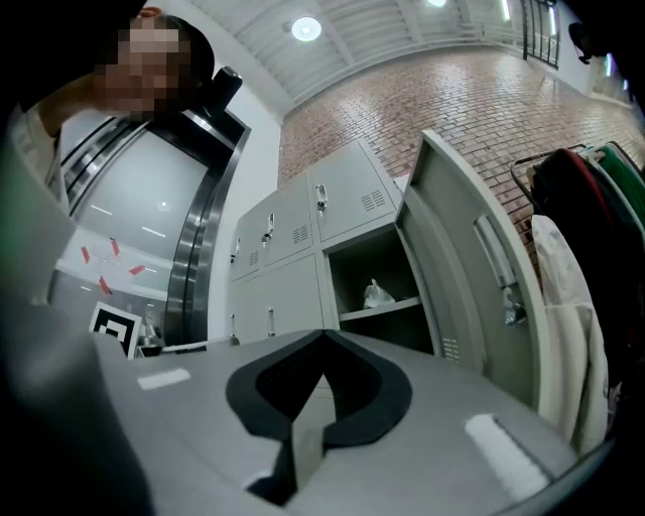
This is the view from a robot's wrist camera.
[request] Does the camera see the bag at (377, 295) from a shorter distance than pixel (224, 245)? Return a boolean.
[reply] True
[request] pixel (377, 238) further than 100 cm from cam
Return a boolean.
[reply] False
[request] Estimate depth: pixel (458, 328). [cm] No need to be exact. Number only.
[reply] 19
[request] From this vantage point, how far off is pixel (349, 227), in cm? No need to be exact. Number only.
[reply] 47
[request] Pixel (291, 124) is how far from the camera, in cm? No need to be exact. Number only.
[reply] 221
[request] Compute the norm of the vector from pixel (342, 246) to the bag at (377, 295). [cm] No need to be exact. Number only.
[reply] 19
